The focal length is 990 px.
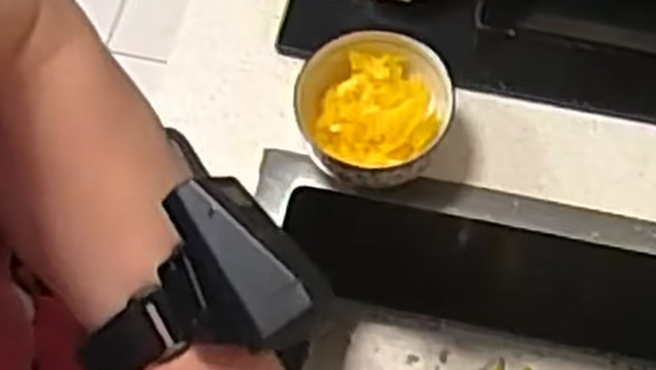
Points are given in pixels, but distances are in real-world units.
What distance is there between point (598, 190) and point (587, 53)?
0.348ft

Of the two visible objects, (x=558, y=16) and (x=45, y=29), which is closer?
(x=45, y=29)

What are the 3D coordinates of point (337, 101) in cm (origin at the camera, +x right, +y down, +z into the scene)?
(0.7, -5.6, 67.2)

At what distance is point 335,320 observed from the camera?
849 mm

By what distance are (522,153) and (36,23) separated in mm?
404

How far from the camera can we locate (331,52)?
682 millimetres

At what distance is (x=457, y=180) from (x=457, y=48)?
98mm

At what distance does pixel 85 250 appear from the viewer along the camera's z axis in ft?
1.244

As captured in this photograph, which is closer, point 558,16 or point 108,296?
point 108,296

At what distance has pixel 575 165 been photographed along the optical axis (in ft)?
2.277

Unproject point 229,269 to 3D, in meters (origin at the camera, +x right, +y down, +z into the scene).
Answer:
(-0.035, 0.030, 0.362)

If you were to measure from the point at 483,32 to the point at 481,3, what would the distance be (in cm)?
2.1

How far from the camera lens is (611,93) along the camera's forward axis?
708mm

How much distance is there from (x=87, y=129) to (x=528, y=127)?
1.299ft

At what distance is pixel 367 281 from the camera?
3.071ft

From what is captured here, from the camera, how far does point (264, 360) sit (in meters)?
0.386

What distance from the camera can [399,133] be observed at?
66.2cm

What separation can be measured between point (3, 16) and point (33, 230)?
0.079m

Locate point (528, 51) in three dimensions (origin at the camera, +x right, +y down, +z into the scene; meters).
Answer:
(0.147, -0.098, 0.716)

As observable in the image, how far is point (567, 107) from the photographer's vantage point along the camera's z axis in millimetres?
707

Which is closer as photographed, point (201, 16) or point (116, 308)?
point (116, 308)
